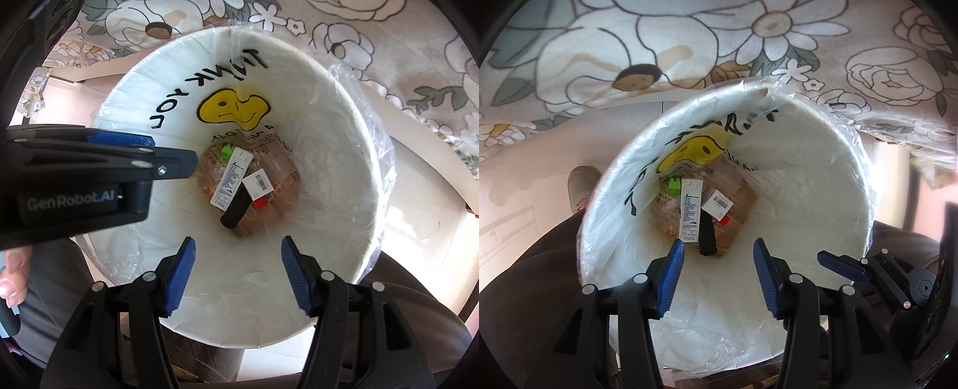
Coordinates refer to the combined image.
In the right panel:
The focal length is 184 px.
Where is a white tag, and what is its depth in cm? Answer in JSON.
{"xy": [690, 215], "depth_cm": 32.4}
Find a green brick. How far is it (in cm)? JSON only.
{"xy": [675, 187], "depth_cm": 31.2}
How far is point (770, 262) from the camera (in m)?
0.093
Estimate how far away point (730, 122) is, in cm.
12.9
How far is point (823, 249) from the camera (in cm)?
19.2
